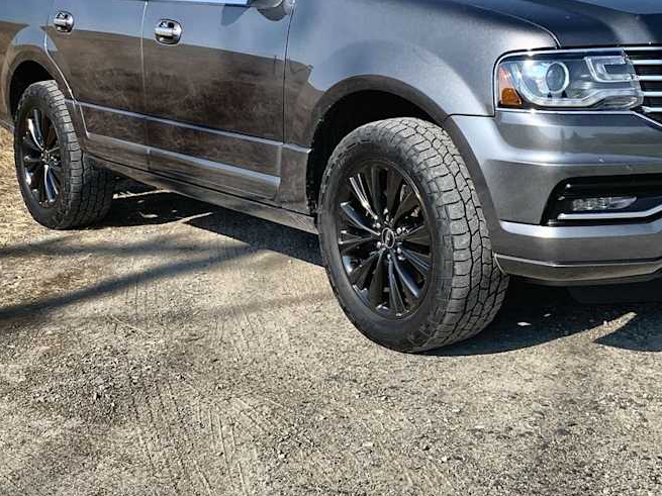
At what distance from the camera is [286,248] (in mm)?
6052

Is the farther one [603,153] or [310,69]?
[310,69]

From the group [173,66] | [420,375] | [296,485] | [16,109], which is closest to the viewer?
[296,485]

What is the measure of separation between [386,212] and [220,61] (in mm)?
1245

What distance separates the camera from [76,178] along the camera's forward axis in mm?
6388

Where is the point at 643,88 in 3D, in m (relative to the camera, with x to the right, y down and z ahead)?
(1.03, -0.53, 3.69)

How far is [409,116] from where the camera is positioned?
4.24 metres

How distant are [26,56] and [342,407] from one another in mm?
3695

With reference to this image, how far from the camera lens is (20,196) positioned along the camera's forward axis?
769cm

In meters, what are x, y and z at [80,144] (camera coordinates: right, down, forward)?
(-1.38, -0.58, 6.34)

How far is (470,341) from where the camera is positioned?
4.45 meters

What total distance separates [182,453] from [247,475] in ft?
0.93

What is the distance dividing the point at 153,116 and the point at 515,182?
2385mm

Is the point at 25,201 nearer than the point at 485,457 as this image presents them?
No

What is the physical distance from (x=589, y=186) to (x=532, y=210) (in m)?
0.21

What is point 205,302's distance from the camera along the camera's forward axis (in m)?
5.19

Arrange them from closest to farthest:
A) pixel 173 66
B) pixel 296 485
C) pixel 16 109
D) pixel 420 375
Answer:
pixel 296 485
pixel 420 375
pixel 173 66
pixel 16 109

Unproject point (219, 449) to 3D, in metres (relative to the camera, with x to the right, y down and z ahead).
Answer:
(-0.35, 0.62, 3.65)

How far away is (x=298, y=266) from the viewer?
5.69 meters

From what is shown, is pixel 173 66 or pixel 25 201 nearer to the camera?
pixel 173 66

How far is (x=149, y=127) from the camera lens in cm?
563

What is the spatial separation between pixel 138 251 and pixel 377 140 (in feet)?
7.81

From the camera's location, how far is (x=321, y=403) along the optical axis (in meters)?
3.96
